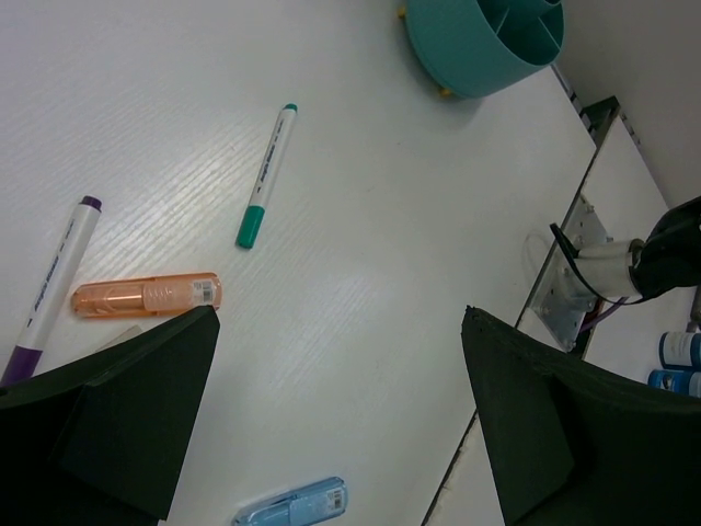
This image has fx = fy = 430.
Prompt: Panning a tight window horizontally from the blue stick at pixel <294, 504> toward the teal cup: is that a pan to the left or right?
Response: Right

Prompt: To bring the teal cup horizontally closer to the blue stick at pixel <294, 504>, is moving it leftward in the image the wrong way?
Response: No

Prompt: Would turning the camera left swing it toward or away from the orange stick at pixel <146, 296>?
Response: Toward

